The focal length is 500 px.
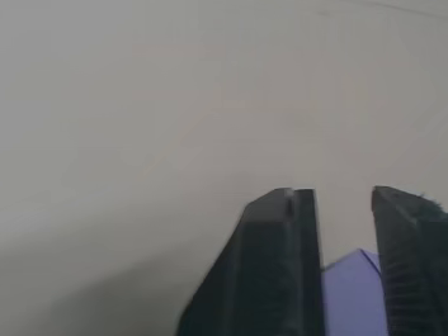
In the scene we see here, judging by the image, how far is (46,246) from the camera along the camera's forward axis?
0.146 meters

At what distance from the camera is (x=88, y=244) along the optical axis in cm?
15.1

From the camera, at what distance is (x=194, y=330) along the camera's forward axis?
0.066 meters

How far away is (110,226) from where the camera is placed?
0.519 feet

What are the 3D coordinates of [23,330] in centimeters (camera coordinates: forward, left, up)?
(12.9, 4.8, -3.9)

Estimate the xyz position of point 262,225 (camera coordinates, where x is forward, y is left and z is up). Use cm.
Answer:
(7.7, -0.6, -0.9)

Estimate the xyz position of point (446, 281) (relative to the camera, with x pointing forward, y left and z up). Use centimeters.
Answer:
(6.2, -2.9, -1.5)

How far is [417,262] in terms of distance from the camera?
67mm

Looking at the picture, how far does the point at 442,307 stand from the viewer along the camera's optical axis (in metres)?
0.059

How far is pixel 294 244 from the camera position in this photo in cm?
7.3

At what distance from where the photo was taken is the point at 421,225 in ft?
0.232

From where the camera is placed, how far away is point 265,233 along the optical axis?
0.074 meters
